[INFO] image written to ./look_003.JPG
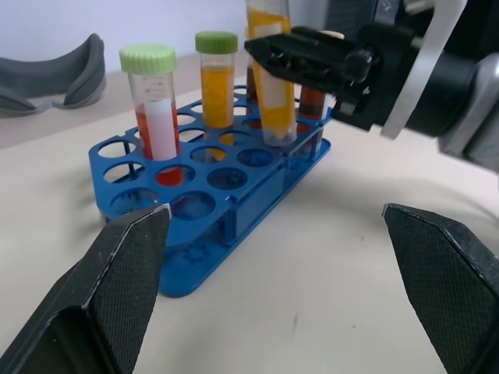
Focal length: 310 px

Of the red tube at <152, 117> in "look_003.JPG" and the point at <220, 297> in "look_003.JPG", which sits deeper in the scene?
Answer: the red tube at <152, 117> in "look_003.JPG"
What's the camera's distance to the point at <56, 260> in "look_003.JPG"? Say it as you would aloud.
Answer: twenty-one centimetres
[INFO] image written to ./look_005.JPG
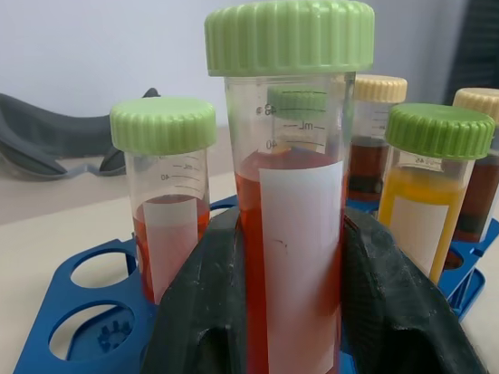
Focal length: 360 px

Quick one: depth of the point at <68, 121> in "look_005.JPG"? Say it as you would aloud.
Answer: forty-five centimetres
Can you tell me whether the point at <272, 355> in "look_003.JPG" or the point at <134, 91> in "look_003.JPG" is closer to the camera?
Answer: the point at <272, 355> in "look_003.JPG"
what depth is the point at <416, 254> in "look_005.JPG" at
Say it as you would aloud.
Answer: fourteen centimetres
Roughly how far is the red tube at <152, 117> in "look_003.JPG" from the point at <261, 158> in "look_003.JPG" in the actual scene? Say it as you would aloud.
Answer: nine centimetres
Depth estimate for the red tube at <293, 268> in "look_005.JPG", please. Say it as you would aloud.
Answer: eight centimetres
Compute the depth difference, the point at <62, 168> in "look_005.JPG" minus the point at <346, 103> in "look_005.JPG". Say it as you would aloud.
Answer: thirty-two centimetres
